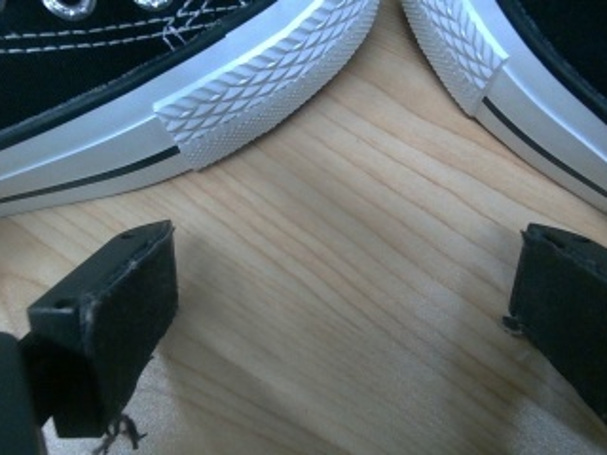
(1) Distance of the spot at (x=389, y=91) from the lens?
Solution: 13.5 cm
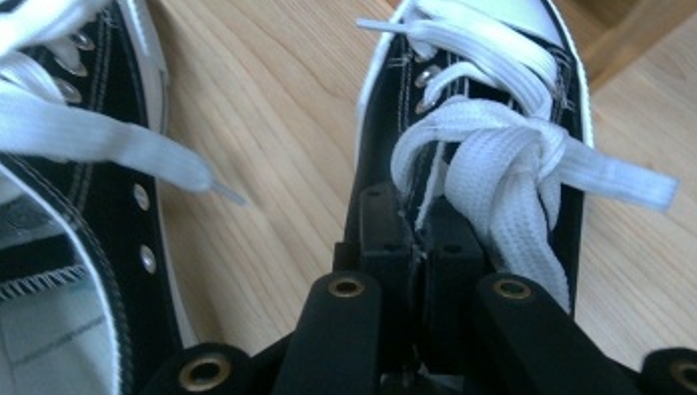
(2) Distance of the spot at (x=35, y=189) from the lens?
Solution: 10.3 cm
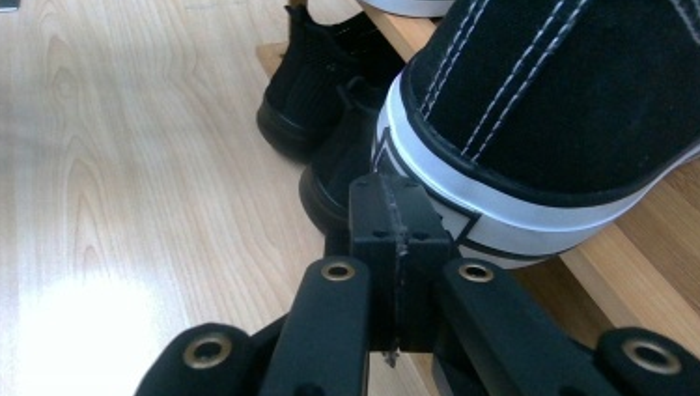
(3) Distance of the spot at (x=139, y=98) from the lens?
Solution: 39.1 cm
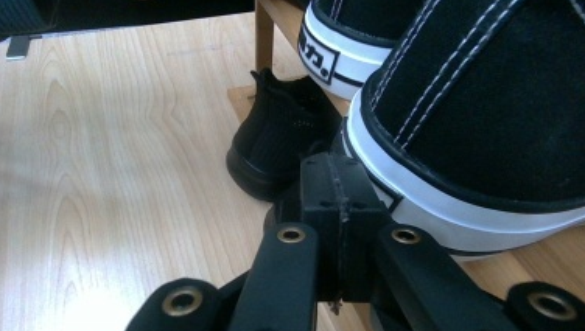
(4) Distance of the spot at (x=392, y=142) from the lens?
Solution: 12.6 cm
